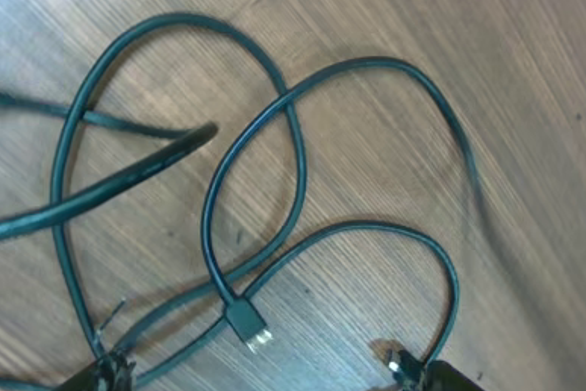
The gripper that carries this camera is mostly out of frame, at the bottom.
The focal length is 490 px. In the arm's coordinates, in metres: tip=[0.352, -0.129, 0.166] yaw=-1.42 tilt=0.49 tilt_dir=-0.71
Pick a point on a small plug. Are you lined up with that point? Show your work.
Small plug: at (249, 326)
Going straight down, the gripper lands at: (154, 225)
Gap right in the picture: about 0.050 m
Gap up in the picture: about -0.059 m
Picture right, in the arm's axes = (cos(yaw), sin(yaw)) = (cos(-1.42), sin(-1.42)) = (0.150, -0.989)
Picture up, in the arm's axes = (-sin(yaw), cos(yaw)) = (0.989, 0.150)
Move = gap right * picture right + gap up * picture up = 0.050 * (0.150, -0.989) + (-0.059) * (0.989, 0.150) = (-0.051, -0.058) m
Goal = tip + move = (0.352, -0.129) + (-0.051, -0.058) = (0.301, -0.187) m
Length of the move = sqrt((-0.051)^2 + (-0.058)^2) = 0.077 m
Lined up (within 0.02 m)? 0.077 >= 0.02, so no
